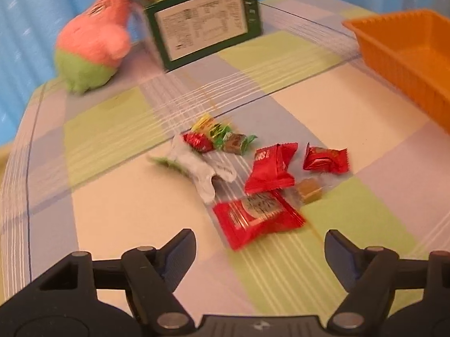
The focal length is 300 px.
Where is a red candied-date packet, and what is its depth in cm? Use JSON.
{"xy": [247, 218], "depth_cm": 24.1}
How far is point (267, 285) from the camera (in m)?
0.23
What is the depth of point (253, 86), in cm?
42.4
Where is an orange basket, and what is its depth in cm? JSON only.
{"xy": [437, 61], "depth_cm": 43.6}
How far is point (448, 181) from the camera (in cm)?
27.5
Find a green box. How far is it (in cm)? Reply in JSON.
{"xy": [211, 14], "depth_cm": 47.0}
